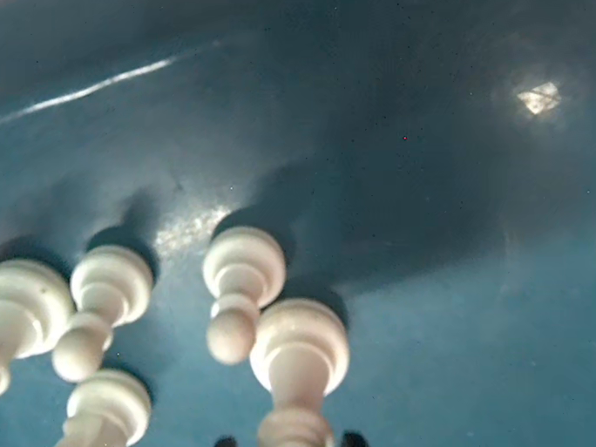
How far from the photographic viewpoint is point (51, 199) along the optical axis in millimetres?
113

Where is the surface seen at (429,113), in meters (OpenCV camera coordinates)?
(0.022, -0.018, 0.101)

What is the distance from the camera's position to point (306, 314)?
118 millimetres

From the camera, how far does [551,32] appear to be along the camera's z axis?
93mm

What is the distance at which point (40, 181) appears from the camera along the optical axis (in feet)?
0.36

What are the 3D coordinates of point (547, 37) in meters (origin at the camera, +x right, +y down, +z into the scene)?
(0.040, -0.029, 0.093)

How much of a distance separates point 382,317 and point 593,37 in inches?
2.48

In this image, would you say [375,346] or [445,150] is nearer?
[445,150]

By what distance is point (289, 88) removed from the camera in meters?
0.10

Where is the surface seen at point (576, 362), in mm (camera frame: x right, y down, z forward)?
(57, 26, 127)

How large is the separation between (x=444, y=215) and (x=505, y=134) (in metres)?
0.02

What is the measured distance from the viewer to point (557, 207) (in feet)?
0.36

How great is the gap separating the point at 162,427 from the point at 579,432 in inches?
3.66

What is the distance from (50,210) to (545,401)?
0.358 feet

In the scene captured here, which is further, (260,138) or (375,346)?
(375,346)

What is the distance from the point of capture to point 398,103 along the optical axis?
100mm

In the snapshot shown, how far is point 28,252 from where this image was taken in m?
0.12

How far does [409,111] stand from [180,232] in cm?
4.9

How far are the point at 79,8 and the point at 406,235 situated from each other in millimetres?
71

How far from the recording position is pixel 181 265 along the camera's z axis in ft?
0.39
